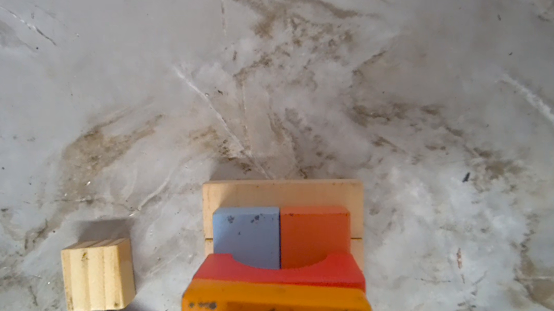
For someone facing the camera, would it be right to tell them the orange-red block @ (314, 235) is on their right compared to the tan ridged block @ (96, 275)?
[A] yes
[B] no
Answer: [B] no
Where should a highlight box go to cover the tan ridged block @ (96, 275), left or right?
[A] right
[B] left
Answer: [B] left
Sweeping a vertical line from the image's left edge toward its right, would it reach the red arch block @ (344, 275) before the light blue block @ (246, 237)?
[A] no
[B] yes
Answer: [A] no
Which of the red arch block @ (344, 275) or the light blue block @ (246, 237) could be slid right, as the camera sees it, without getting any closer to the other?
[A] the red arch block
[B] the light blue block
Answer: [A] the red arch block
